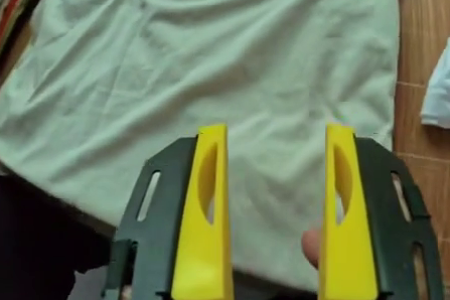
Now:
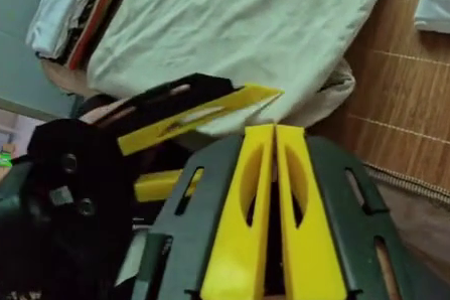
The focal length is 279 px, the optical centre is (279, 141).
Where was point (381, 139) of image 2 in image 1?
hidden
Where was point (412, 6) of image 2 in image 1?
[413, 96]
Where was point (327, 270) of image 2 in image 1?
moved
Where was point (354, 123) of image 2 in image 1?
hidden
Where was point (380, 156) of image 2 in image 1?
hidden
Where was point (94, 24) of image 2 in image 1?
out of view
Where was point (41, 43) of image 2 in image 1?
out of view
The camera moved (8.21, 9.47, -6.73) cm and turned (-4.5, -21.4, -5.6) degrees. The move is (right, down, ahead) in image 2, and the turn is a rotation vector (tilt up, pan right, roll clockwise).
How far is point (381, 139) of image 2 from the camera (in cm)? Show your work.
In image 1: hidden, so can't triangulate
Estimated depth ≈ 24.3 cm
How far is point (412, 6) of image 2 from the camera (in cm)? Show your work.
In image 1: (413, 96)
Lens distortion: too large to triangulate
Estimated depth ≈ 25.6 cm
